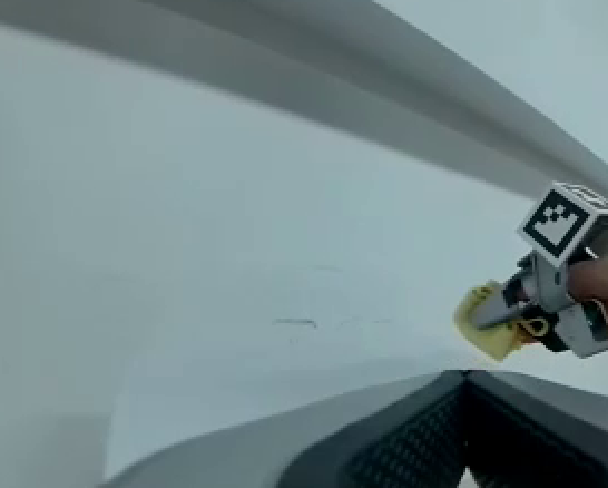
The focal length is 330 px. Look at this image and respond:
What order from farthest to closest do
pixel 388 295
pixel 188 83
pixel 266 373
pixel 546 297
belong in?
pixel 388 295 → pixel 266 373 → pixel 188 83 → pixel 546 297

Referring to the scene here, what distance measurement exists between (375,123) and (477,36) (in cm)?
26.2

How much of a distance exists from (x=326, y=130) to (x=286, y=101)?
0.086m

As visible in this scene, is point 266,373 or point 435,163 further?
point 435,163

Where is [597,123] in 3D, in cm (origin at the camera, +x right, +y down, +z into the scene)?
(83.7, -36.5, 68.7)

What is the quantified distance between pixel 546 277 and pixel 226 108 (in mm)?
516

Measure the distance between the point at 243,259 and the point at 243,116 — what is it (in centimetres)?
22.5

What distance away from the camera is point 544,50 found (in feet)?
1.866

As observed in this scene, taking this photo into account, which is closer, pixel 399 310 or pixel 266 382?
pixel 266 382

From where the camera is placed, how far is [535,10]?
0.547 metres

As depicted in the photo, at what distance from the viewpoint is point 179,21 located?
0.502m

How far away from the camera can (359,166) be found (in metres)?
0.627

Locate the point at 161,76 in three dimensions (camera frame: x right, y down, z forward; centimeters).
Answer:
(-23.1, -24.0, 50.7)

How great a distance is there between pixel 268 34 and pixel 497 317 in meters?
0.566

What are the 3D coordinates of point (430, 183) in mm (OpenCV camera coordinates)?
(267, -131, 686)

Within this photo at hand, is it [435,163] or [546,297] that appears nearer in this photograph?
[546,297]

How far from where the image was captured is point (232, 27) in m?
0.527

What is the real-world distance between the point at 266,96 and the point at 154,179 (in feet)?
0.707

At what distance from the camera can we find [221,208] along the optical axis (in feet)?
1.824

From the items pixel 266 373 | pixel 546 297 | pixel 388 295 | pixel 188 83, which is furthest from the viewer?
pixel 388 295

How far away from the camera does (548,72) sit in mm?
579

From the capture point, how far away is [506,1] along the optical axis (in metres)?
0.513

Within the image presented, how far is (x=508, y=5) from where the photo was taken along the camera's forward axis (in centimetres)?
51.4
